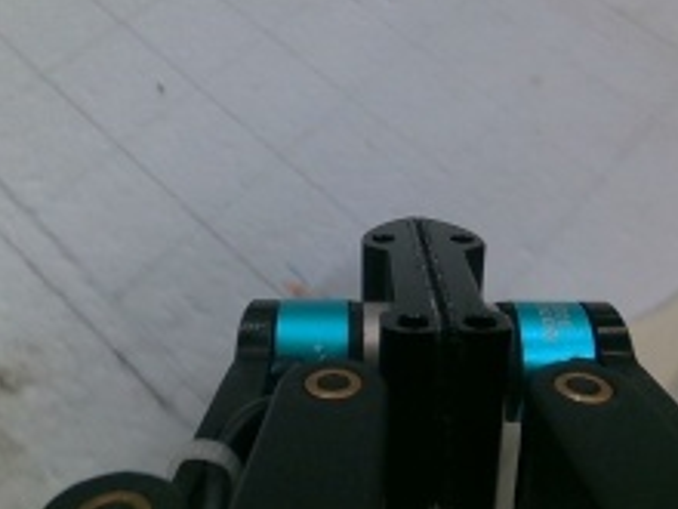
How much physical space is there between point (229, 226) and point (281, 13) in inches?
2.00

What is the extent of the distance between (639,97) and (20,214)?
0.122 m

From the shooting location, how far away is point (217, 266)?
116mm

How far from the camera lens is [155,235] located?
0.386 ft

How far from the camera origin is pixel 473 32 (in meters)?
0.141

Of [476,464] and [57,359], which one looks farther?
[57,359]

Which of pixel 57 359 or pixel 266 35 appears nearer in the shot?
pixel 57 359

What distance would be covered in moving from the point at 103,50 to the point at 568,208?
9.6cm

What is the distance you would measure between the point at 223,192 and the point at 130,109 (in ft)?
0.084

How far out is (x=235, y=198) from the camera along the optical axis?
122 mm

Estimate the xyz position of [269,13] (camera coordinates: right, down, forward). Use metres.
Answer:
(-0.015, -0.051, 0.140)

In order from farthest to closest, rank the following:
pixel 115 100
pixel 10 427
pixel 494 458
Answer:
pixel 115 100, pixel 10 427, pixel 494 458

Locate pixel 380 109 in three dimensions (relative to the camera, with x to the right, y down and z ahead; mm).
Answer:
(8, -29, 132)

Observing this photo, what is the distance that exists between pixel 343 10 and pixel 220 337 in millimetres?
75

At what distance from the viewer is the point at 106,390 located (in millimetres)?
106

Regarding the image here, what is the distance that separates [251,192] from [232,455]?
6.6 cm

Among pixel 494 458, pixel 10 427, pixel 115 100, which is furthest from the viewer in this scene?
pixel 115 100

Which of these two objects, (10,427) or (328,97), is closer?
(10,427)

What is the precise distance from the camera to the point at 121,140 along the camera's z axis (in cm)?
12.5

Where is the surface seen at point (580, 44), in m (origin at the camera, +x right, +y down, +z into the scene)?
(0.052, -0.045, 0.141)

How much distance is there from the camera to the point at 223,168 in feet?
0.407

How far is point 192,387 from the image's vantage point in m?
0.107

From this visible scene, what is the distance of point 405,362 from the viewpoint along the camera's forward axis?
0.244 feet
